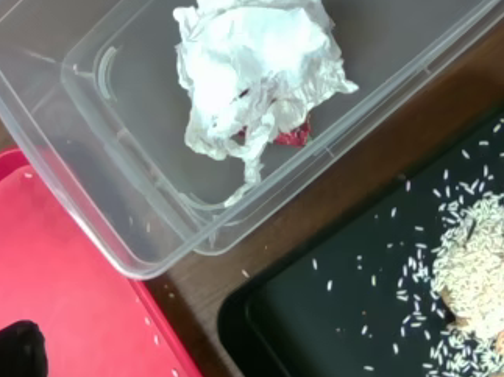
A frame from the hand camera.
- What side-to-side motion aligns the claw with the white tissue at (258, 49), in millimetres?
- Left 20 millimetres
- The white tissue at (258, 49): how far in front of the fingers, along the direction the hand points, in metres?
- 0.241 metres
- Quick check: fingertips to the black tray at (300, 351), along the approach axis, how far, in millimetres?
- 192 millimetres
